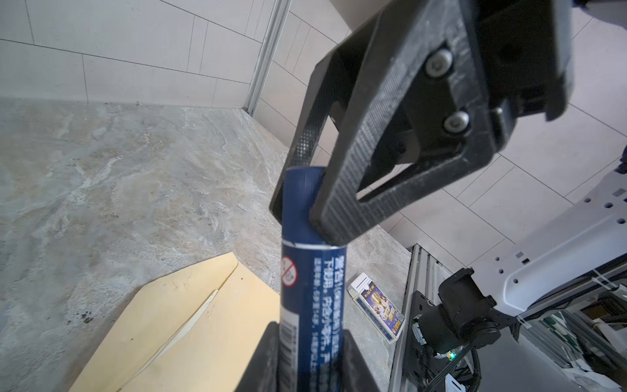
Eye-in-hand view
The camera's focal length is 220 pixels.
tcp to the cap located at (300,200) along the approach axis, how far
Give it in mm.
7 mm
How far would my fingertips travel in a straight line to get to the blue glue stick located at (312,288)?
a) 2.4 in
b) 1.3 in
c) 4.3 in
b
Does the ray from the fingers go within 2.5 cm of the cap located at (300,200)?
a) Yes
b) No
b
